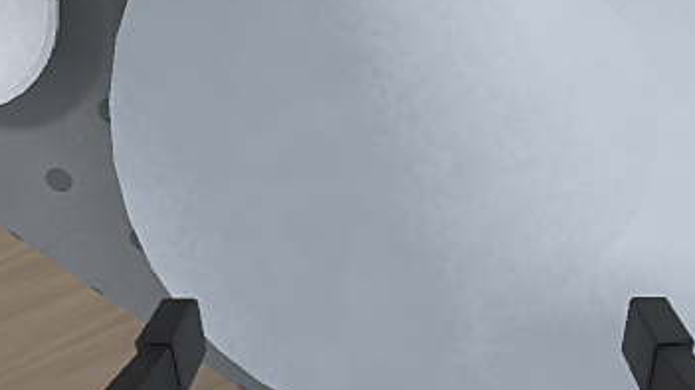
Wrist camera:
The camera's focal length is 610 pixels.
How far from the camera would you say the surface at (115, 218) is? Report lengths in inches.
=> 10.5 in.
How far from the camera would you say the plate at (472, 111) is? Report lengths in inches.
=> 9.0 in.
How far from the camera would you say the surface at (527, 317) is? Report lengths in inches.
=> 10.3 in.
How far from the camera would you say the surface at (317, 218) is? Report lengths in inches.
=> 10.0 in.
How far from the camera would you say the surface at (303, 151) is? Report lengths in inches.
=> 9.5 in.
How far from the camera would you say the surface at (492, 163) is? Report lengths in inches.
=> 9.3 in.
